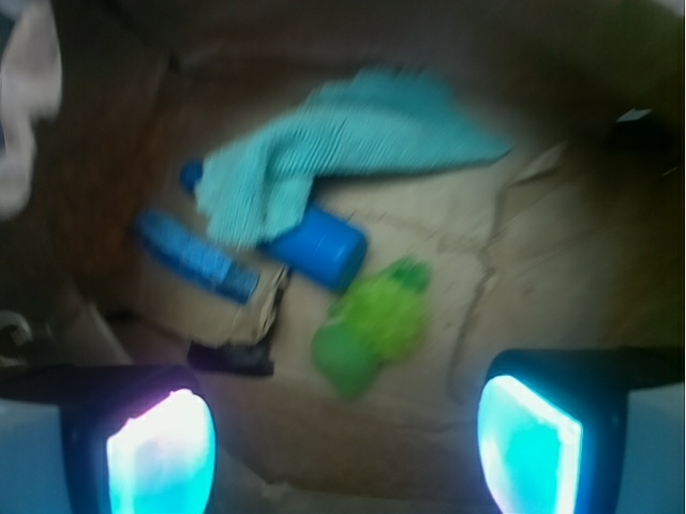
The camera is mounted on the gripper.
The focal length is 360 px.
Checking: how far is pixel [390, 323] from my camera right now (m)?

approximately 0.182 m

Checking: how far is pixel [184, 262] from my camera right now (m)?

approximately 0.178 m

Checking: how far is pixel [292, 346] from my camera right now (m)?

approximately 0.198 m

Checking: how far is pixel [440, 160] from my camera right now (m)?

approximately 0.188 m

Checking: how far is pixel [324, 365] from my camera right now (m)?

approximately 0.191 m

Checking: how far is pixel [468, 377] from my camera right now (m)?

approximately 0.182 m

